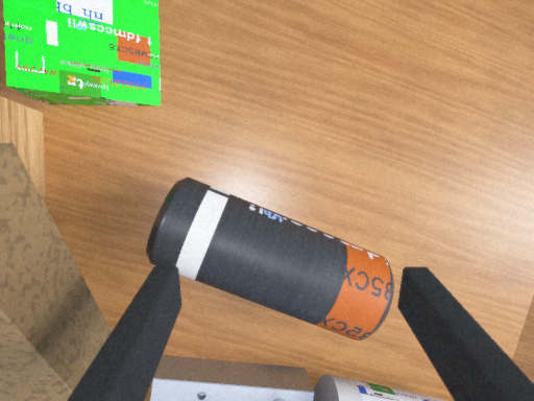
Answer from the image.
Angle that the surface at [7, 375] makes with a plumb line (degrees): 51
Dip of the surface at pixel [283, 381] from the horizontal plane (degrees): 90
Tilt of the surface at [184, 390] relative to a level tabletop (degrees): 0
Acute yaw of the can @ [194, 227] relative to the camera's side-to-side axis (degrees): 22
